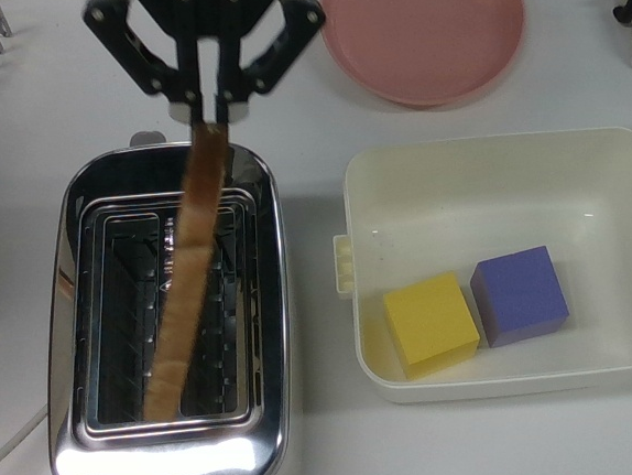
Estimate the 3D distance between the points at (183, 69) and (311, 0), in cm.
7.9
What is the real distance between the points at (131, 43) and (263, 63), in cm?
7.1
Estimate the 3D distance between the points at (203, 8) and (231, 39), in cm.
2.2
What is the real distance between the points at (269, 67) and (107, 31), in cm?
8.8
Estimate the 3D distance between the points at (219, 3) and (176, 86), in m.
0.054
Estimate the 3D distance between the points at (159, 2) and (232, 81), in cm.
5.8
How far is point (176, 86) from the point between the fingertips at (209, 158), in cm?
5.0
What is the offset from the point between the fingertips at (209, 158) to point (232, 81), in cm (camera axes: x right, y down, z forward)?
1.8, -4.3, -2.7
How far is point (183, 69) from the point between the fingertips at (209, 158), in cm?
6.0
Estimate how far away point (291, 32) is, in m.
0.538
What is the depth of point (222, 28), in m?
0.525
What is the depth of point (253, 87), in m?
0.545
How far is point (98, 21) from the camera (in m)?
0.515
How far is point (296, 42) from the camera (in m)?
0.541
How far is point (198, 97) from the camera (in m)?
0.541
